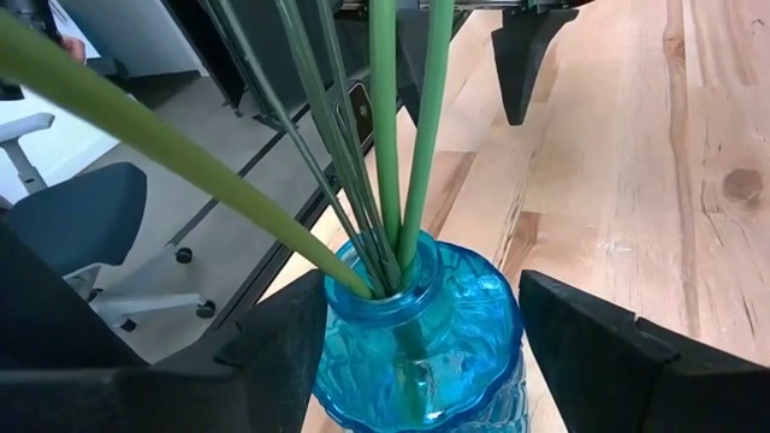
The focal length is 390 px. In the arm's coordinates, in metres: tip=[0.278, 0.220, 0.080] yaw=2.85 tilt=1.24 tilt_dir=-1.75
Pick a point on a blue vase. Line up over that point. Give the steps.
Blue vase: pixel (421, 367)
Going straight down, the gripper lands at: (430, 282)
Gap right in the image ≈ -0.005 m
Gap up in the image ≈ -0.022 m
Image right, in the arm's axes = (cos(yaw), sin(yaw)) = (cos(2.85), sin(2.85)) = (-0.958, 0.287)
Image up, in the arm's axes = (-sin(yaw), cos(yaw)) = (-0.287, -0.958)
Move = gap right * image right + gap up * image up = -0.005 * (-0.958, 0.287) + (-0.022) * (-0.287, -0.958) = (0.011, 0.020) m
Target = tip + move = (0.278, 0.220) + (0.011, 0.020) = (0.289, 0.240) m
Length of the move = sqrt(0.011^2 + 0.020^2) = 0.023 m
Lined up to begin with (within 0.02 m)? 0.023 >= 0.02, so no
